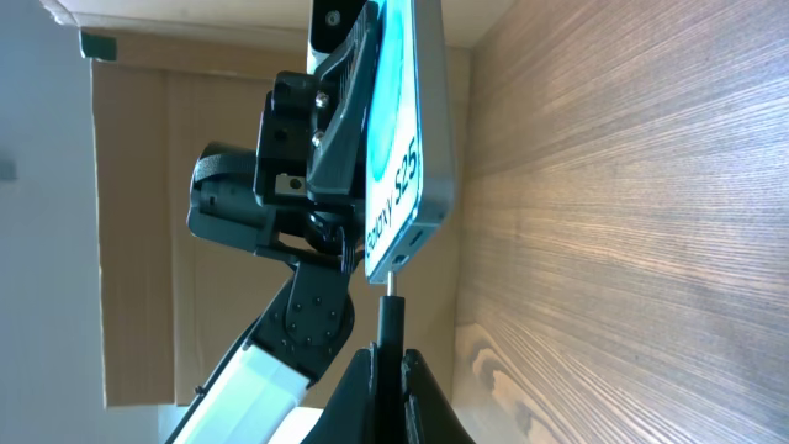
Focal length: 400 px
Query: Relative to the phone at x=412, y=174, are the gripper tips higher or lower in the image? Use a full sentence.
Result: The gripper tips are lower in the image.
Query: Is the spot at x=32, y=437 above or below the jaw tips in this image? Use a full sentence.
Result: The spot at x=32, y=437 appears below the jaw tips in the image.
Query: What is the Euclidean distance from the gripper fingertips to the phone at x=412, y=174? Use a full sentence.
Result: The phone at x=412, y=174 is located 0.046 meters from the end effector's fingertips.
